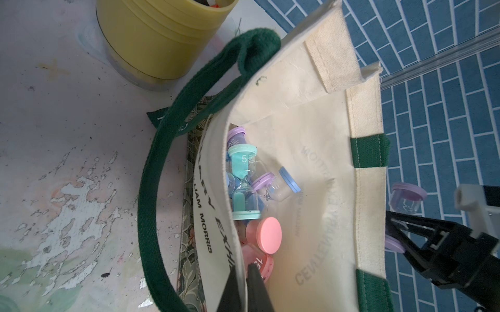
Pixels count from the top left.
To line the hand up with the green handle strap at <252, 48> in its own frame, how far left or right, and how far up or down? Right: 0.3 centimetres and up: 9.6 centimetres.
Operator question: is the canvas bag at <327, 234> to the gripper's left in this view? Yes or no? No.
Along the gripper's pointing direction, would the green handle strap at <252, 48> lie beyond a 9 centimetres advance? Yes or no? No.
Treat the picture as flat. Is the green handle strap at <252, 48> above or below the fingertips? Above.
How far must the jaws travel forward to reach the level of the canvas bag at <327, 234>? 11.0 centimetres.
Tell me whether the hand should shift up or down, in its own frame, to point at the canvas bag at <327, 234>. Down.
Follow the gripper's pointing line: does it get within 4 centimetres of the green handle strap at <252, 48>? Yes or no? No.
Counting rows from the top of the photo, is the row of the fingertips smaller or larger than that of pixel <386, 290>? Smaller.
